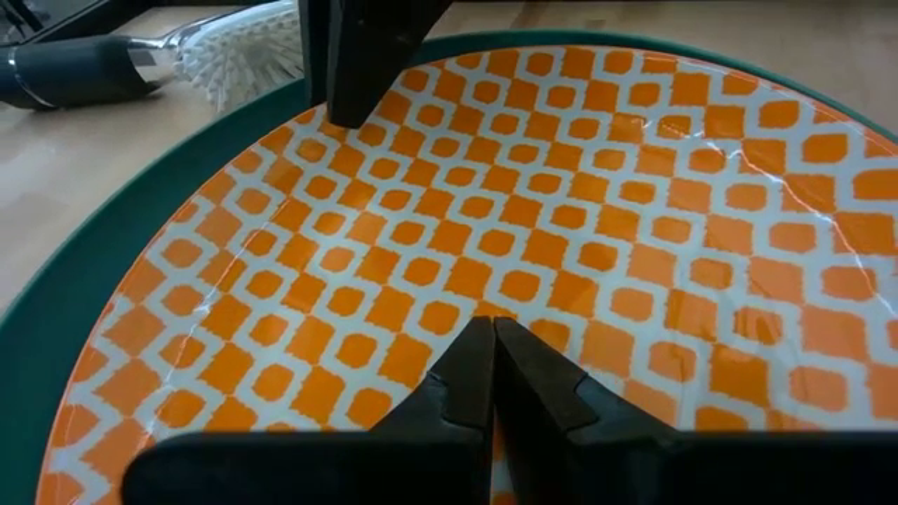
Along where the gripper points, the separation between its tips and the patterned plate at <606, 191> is 5.0 cm.
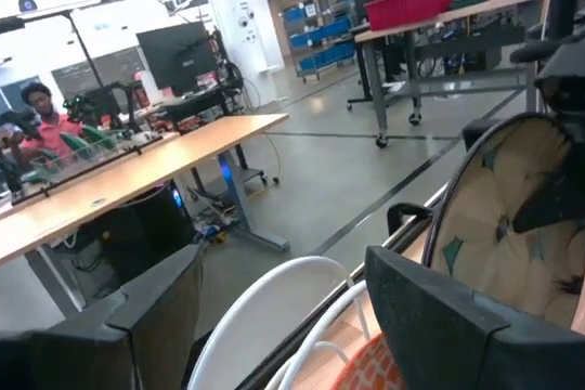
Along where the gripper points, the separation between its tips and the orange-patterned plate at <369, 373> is 6.4 cm.
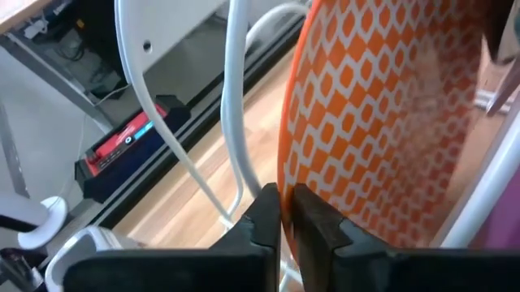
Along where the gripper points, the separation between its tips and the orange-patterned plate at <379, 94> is 3.1 cm.
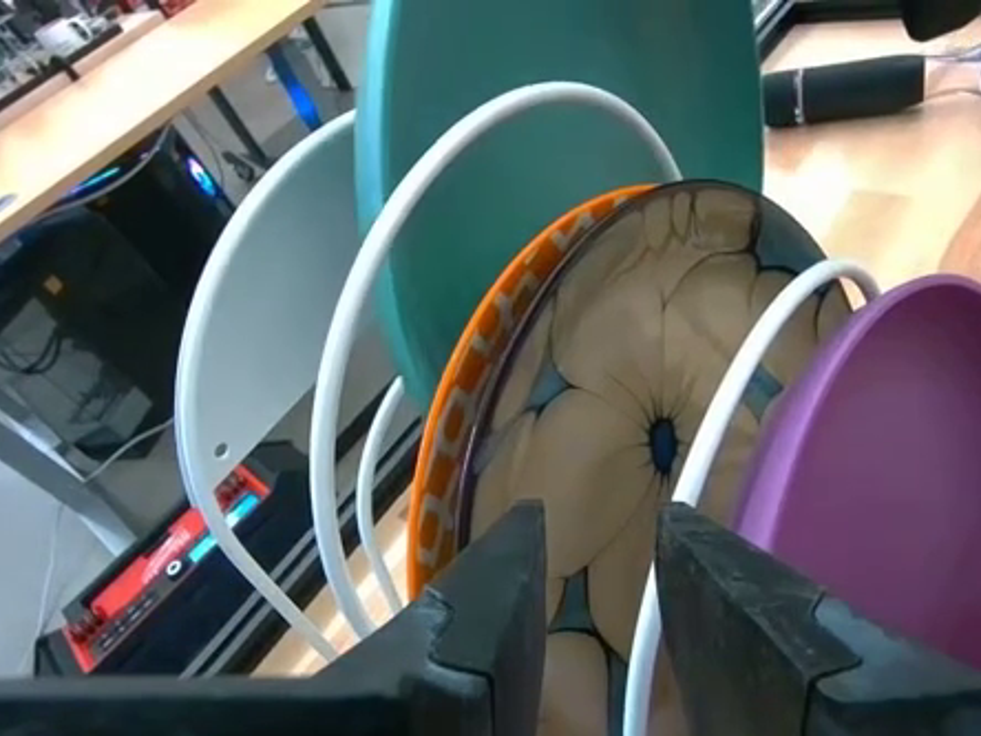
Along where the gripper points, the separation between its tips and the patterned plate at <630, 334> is 11.4 cm.
